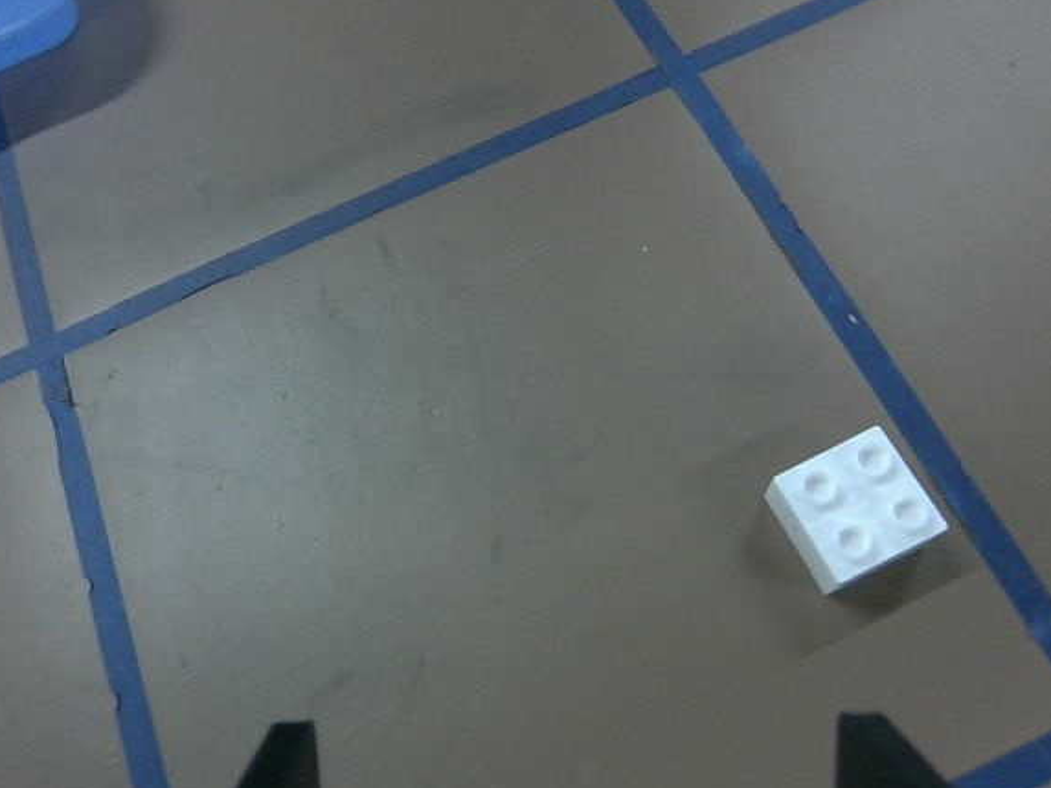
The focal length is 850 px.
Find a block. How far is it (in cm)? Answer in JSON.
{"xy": [855, 509], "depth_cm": 21.9}
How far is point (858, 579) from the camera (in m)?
0.233
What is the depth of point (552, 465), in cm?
25.6
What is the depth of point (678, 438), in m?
0.254
